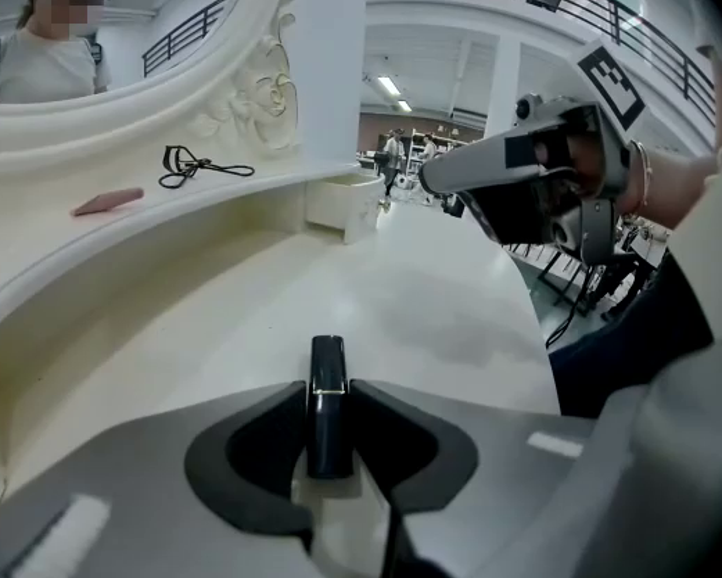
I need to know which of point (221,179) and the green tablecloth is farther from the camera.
not in view
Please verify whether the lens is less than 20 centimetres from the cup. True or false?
not found
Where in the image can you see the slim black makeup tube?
(329,401)
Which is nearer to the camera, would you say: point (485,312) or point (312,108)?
point (485,312)
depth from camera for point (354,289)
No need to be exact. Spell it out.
twenty centimetres
